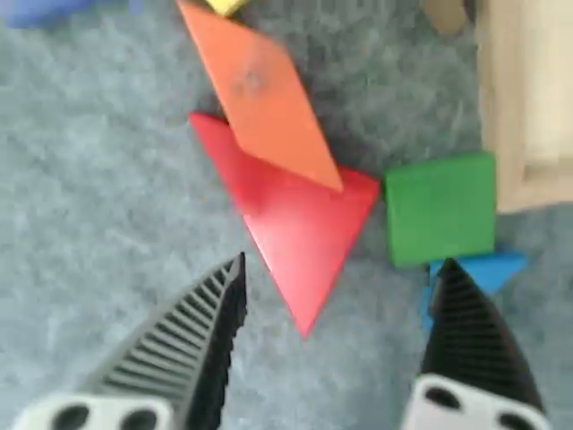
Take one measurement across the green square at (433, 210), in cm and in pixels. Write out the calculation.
True span ≈ 3.7 cm
Opposite edges: (386, 217), (495, 201)
Apparent span = √((495 − 386)² + (217 − 201)²) = 110 px
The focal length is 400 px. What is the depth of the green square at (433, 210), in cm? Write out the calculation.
Distance from the camera = focal length × true span / apparent span = 400 × 3.7 / 110 = 13.5 cm
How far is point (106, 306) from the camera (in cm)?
16.5
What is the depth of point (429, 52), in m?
0.130
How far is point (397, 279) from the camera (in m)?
0.160
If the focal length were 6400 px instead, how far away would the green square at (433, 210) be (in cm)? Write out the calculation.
Distance from the camera = focal length × true span / apparent span = 6400 × 3.7 / 110 = 215.3 cm
